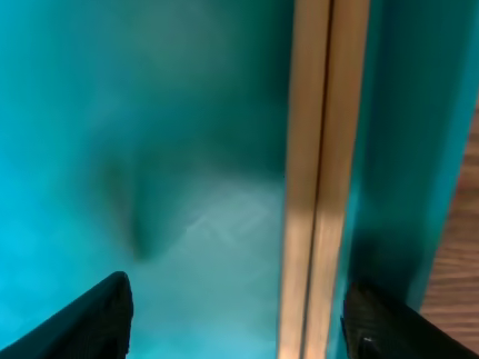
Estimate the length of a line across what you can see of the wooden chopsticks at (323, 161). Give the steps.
Real size ≈ 1.4 cm
Endpoints: (287, 159), (352, 163)
Size in pixels = √((352 − 287)² + (163 − 159)²) = 65 px
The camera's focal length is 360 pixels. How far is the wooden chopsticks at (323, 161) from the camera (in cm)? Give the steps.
Depth = focal length × real size / size in pixels = 360 × 1.4 / 65 = 7.8 cm
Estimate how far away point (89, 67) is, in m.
0.08
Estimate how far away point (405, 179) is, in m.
0.08
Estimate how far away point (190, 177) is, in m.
0.09
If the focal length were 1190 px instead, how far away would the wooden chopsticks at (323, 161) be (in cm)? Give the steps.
Depth = focal length × real size / size in pixels = 1190 × 1.4 / 65 = 25.6 cm
